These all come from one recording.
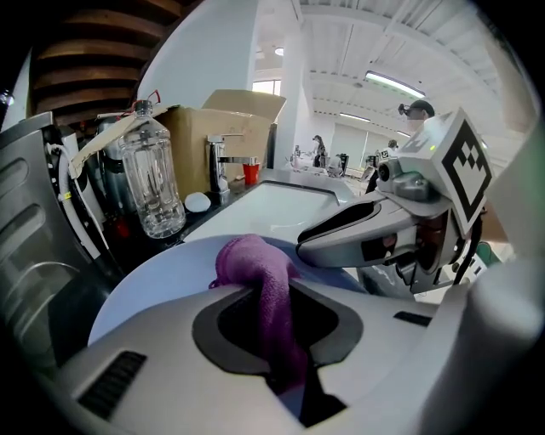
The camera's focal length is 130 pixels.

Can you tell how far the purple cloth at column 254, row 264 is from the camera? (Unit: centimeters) 9.5 centimetres.
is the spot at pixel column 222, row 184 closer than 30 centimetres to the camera No.
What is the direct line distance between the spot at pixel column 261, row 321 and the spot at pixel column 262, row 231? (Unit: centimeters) 19.2 centimetres.
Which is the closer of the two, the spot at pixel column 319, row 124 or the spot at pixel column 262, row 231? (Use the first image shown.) The spot at pixel column 262, row 231.
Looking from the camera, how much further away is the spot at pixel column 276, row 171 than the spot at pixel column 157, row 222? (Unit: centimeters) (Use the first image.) 55.6 centimetres.
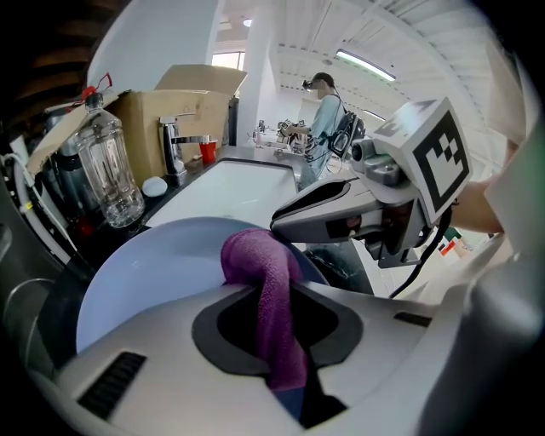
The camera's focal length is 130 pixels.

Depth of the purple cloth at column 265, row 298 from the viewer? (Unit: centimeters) 7.6 centimetres.
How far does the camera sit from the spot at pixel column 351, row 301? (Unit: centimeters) 6.1 centimetres.
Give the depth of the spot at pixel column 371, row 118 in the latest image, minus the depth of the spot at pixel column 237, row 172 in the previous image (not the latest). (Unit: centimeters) 286.5 centimetres.
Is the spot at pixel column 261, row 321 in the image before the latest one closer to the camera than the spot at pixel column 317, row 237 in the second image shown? Yes.
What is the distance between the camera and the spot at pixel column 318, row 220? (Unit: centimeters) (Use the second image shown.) 10.2 centimetres.
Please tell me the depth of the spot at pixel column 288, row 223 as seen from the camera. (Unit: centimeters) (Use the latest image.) 12.0 centimetres.
